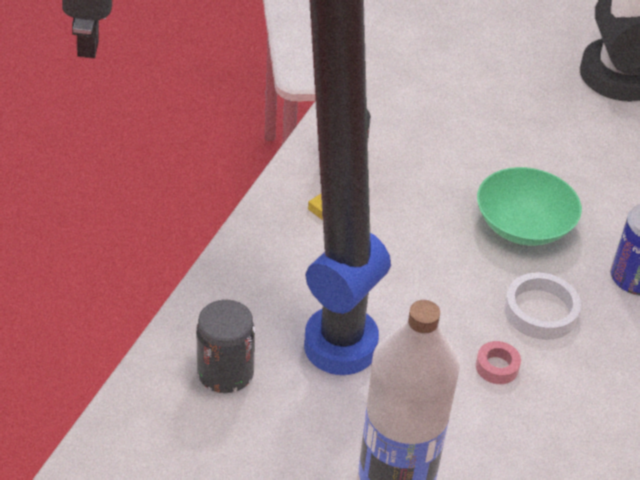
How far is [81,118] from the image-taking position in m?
3.061

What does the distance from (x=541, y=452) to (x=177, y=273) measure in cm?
139.1

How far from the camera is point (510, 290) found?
5.266 feet

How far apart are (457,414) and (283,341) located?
0.778 feet

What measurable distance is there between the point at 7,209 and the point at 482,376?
1.603m

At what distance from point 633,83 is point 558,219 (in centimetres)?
32.6

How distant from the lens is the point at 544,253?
1690 mm

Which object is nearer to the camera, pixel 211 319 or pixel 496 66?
pixel 211 319

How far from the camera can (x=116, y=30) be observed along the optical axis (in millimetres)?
3326

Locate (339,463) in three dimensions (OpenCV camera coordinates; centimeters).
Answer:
(2.3, 25.9, 143.0)

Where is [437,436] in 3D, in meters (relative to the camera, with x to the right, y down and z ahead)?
(0.122, 0.203, 1.275)

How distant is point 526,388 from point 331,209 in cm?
36.3

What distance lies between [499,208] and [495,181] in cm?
3.9

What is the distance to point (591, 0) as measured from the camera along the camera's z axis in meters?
2.132

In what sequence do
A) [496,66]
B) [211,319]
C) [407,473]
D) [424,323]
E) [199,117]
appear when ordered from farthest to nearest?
[199,117] → [496,66] → [211,319] → [407,473] → [424,323]

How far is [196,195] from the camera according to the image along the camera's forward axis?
2888 millimetres

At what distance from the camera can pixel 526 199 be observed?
1.752m

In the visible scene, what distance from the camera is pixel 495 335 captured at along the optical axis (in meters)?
1.581

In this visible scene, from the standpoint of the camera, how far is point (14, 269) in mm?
2692

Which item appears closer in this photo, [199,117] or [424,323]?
[424,323]

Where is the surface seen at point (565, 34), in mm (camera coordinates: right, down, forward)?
(410, -343, 2057)

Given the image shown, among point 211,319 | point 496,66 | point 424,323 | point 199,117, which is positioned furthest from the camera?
point 199,117

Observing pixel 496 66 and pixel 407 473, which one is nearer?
pixel 407 473
